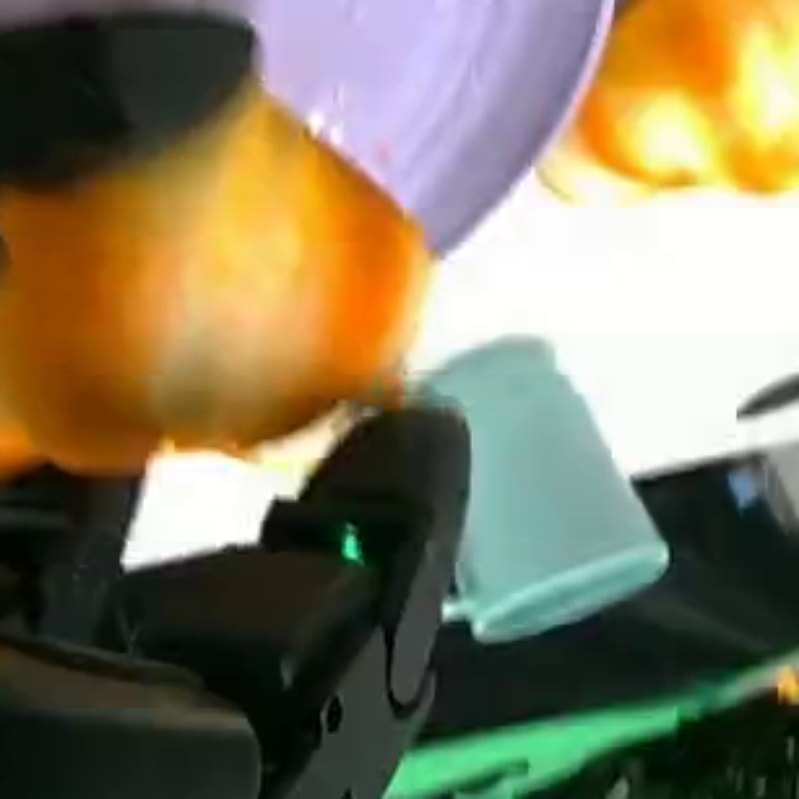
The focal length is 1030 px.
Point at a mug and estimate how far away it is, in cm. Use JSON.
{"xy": [566, 542], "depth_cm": 35.2}
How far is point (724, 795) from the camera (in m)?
3.495
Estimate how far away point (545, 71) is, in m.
0.223
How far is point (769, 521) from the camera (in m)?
1.008
